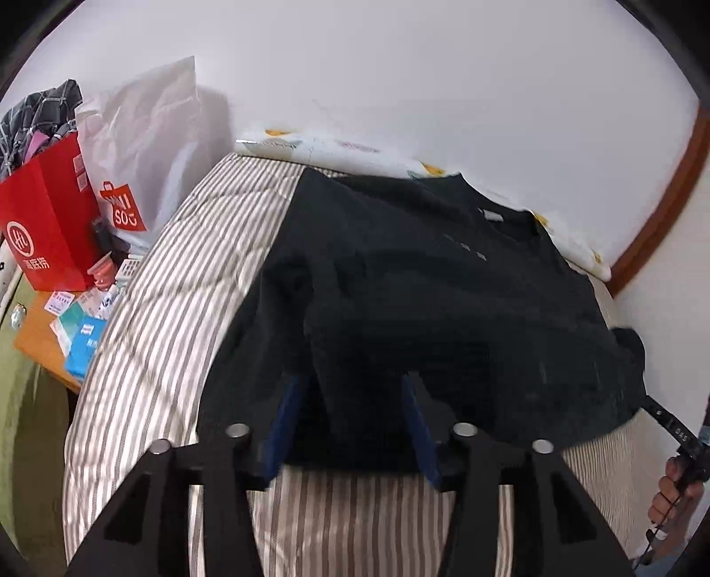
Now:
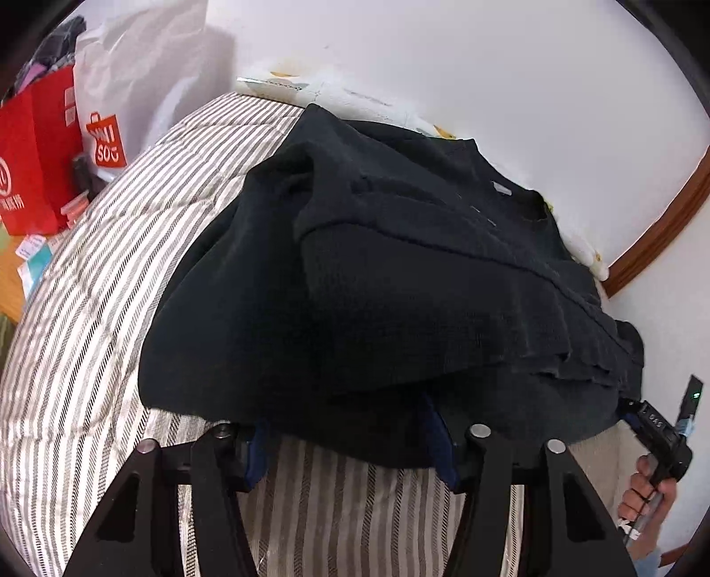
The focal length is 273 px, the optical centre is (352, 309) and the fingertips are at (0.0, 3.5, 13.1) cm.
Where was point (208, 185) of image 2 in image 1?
[229, 262]
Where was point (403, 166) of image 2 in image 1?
[396, 223]
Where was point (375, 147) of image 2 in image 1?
[369, 207]
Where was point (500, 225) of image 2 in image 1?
[491, 258]
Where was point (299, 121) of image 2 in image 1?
[298, 186]
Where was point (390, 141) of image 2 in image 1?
[384, 194]
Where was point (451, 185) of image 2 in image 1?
[443, 227]
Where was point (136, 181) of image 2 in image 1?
[165, 262]
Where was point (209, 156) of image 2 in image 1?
[224, 231]
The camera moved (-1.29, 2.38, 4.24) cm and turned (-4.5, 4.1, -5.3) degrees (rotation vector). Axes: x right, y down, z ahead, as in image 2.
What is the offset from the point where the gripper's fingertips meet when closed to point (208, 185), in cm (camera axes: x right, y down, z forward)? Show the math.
In image 1: (229, 262)
Lens distortion: too large to triangulate
Depth ≈ 16.6 cm
Right of the camera ≈ -10.6 cm
Down from the camera ≈ -9.1 cm
Offset = (right, down, depth) − fingertips = (-10.6, -9.1, 16.6) − (0.0, 3.5, 13.1) = (-10.6, -12.6, 3.5) cm
Between the fingers? no
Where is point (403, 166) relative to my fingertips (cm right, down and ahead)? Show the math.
In image 1: (396, 223)
Lens distortion: too large to triangulate
Depth ≈ 24.0 cm
Right of the camera ≈ 5.0 cm
Down from the camera ≈ -14.1 cm
Offset = (right, down, depth) − fingertips = (5.0, -14.1, 24.0) − (0.0, 3.5, 13.1) = (5.0, -17.6, 10.9) cm
Between the fingers? no
